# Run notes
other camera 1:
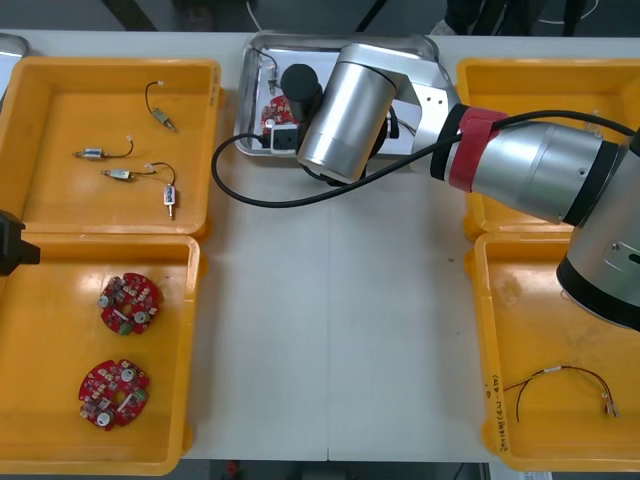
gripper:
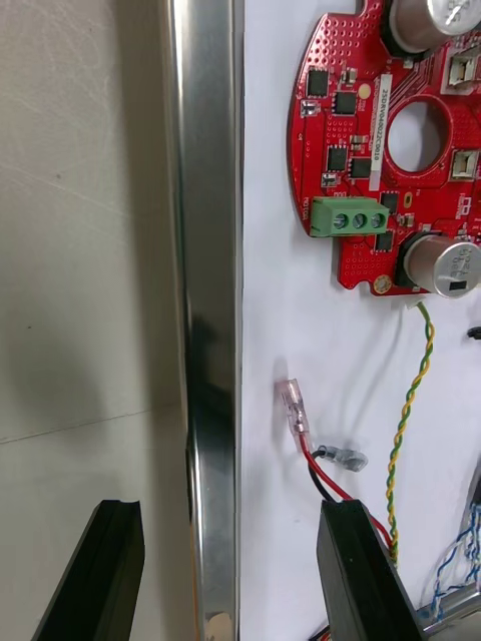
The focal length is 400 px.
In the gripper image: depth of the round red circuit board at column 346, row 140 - 4.3 inches
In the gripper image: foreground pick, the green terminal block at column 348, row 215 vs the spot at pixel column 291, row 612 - The green terminal block at column 348, row 215
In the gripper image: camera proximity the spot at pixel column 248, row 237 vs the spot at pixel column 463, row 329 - The spot at pixel column 248, row 237
